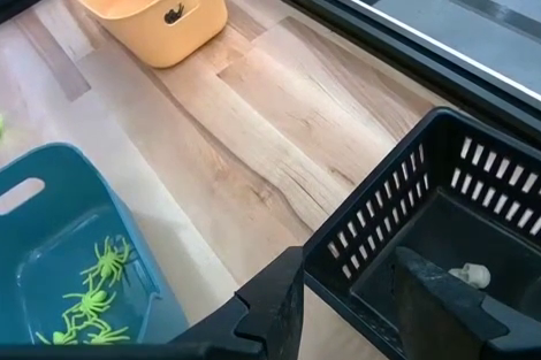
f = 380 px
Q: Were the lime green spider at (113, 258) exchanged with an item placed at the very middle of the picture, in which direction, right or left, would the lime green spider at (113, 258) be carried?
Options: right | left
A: right
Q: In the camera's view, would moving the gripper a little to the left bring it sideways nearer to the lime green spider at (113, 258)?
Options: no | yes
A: yes
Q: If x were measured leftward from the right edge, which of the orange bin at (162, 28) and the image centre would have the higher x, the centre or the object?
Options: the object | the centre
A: the object
